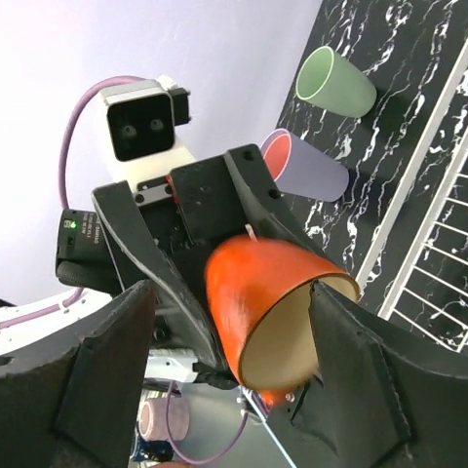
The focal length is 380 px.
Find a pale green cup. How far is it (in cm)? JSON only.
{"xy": [329, 83], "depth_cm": 51.9}
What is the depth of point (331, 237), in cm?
59.1
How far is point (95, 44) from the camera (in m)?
0.67
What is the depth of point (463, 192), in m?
0.42
